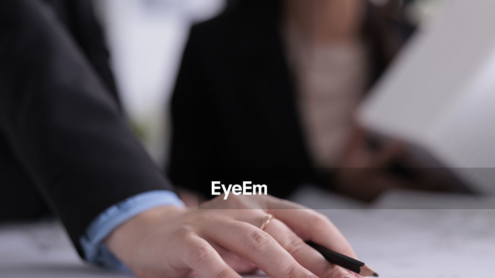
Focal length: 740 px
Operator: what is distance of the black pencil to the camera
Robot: Roughly 49.0 centimetres from the viewpoint.
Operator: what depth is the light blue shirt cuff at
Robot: Its depth is about 55.6 centimetres.
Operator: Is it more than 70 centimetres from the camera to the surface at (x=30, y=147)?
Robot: No.
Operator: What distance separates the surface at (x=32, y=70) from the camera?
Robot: Maybe 60.0 centimetres.
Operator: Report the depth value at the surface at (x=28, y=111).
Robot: The depth is 58.6 centimetres.
